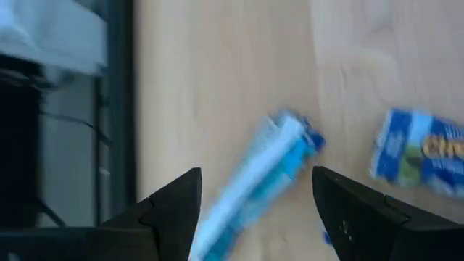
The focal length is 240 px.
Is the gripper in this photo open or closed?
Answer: The gripper is open.
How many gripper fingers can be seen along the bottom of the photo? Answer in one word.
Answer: Two
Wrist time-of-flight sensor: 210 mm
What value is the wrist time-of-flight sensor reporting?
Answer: The wrist time-of-flight sensor reports 210 mm.
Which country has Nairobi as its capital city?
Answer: Nairobi is the capital city of Kenya.
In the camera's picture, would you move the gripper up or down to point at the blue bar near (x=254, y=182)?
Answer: down
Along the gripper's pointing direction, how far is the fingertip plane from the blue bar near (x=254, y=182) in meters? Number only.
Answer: 0.042
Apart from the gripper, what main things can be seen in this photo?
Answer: A long blue and white object, a blue and yellow item, a pale wooden surface
